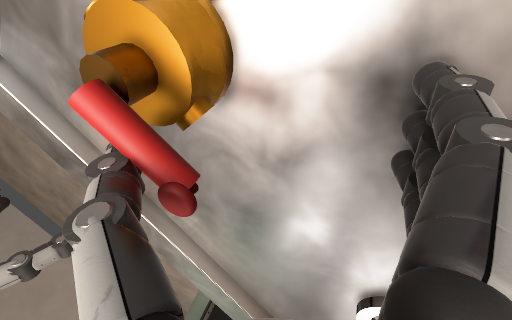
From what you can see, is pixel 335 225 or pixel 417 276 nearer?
pixel 417 276

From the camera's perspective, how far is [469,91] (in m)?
0.082

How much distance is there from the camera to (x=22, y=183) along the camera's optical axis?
2.712 meters

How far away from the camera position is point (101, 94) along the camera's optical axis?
0.362 feet

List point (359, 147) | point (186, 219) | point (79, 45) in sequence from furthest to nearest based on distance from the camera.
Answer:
1. point (186, 219)
2. point (79, 45)
3. point (359, 147)

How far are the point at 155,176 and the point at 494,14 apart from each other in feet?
0.519

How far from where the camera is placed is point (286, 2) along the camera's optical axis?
5.07 inches

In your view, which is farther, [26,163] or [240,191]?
[26,163]

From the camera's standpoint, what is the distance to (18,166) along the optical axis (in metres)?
2.494

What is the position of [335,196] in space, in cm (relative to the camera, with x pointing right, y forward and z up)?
(5.8, 18.9, -2.7)

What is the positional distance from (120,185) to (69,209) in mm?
3205

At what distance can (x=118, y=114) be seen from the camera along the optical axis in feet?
0.367

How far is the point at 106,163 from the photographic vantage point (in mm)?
116

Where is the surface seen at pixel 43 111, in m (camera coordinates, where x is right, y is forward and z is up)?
(-0.200, 0.243, 0.046)

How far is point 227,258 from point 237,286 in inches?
2.05

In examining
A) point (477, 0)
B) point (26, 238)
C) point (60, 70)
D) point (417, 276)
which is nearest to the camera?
point (417, 276)

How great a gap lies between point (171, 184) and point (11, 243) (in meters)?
4.312

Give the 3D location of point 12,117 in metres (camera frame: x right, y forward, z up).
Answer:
(-0.238, 0.252, 0.041)

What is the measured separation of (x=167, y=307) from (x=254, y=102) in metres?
0.129

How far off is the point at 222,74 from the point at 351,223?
144 mm

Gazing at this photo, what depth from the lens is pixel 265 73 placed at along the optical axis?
15.4 cm

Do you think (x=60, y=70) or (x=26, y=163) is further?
(x=26, y=163)

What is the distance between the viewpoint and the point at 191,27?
5.12 inches
